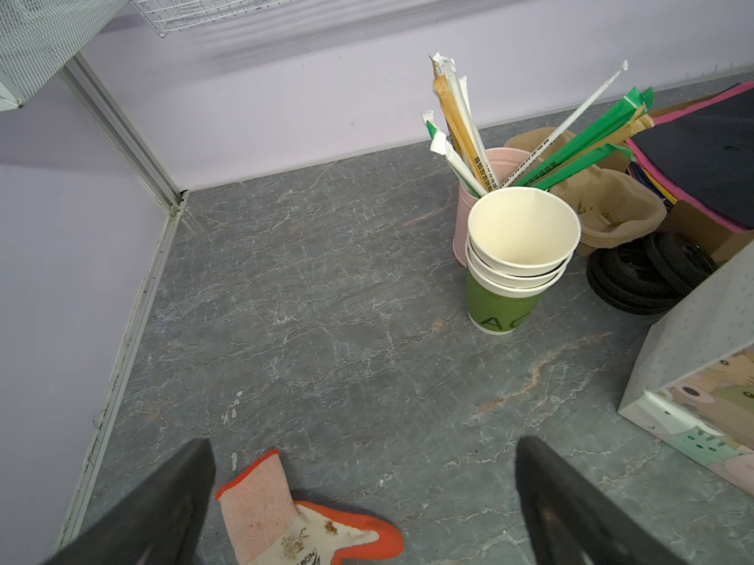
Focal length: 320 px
1. Which way is the glove at pixel (280,530) from the hand, and how far along each of the hand's axes? Answer in a sentence.
To touch the glove at pixel (280,530), the robot must shift its gripper 67 mm left, 230 mm down and 96 mm forward.
